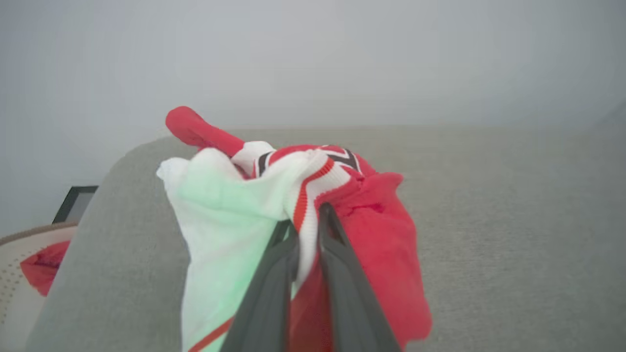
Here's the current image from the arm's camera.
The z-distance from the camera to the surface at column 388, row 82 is 40.3 cm.
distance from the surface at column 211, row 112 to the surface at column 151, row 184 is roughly 21.2 cm
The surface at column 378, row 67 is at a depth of 38.2 cm.
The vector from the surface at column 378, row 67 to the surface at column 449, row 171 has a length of 20.4 cm.
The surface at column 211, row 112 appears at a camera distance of 44.7 cm.
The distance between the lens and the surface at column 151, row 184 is 27.5 cm.
